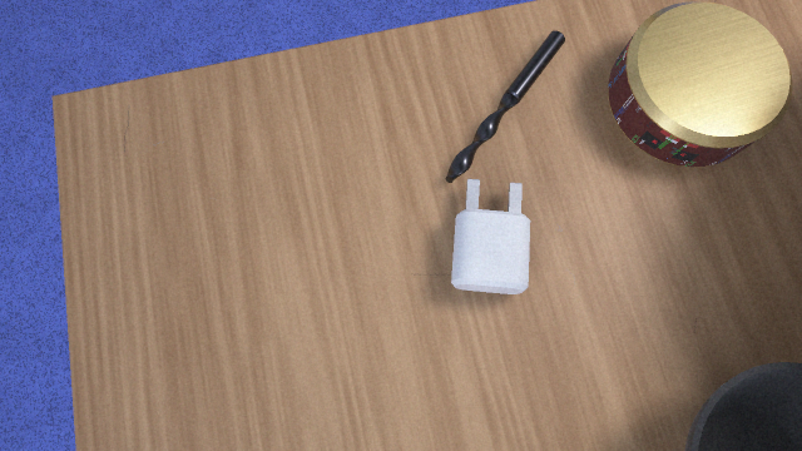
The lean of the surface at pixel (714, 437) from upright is 90°.
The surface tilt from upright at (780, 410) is 28°.
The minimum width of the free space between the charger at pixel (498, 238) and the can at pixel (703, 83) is 0.069m.
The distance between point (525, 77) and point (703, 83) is 0.089m.
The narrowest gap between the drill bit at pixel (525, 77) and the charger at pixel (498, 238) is 0.006m.
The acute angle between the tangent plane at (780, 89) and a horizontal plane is 0°.
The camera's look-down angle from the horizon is 75°.
